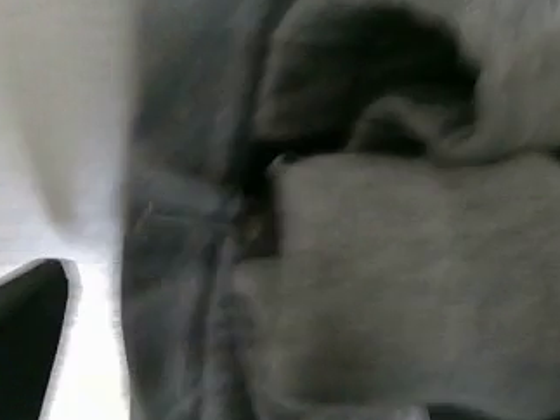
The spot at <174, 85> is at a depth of 118 millimeters.
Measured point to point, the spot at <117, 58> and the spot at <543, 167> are 71 millimeters apart.
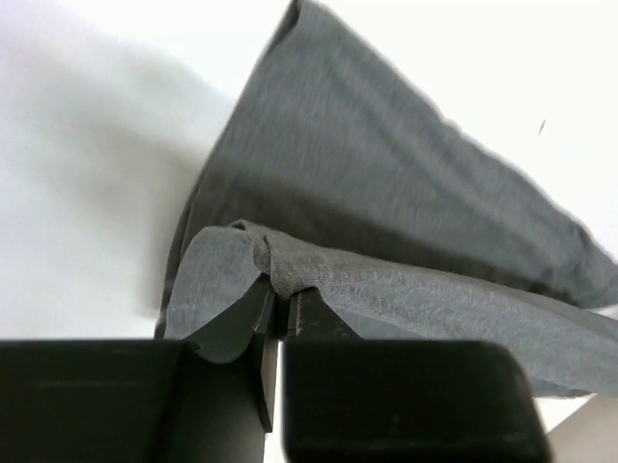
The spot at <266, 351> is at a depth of 91 millimeters.
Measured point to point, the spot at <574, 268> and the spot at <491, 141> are 232 millimeters apart.
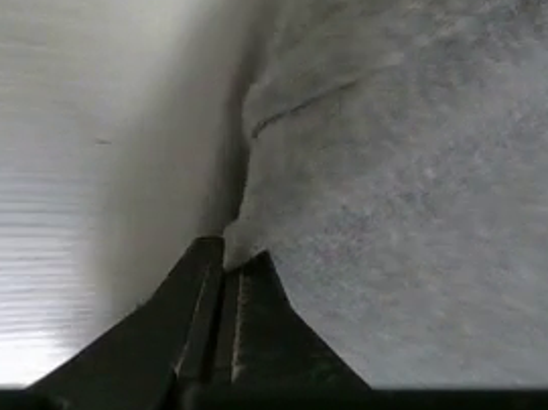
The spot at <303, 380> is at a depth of 83 millimeters.
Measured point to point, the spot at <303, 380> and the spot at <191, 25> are 72 millimeters apart.
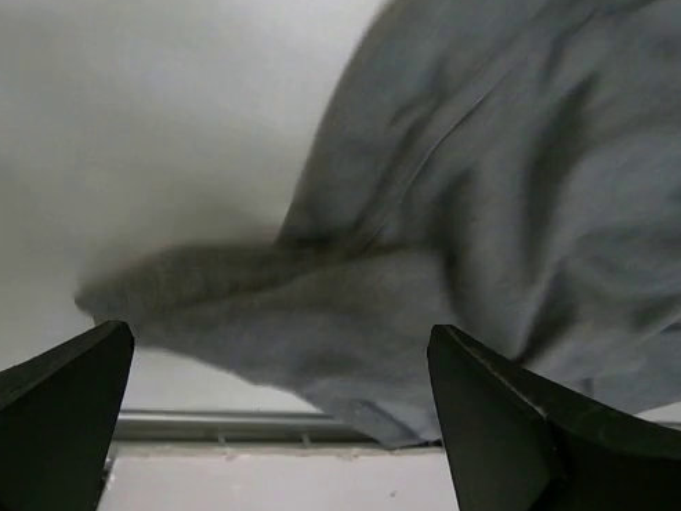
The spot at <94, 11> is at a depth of 143 millimeters.
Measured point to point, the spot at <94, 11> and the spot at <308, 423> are 228 millimeters apart.
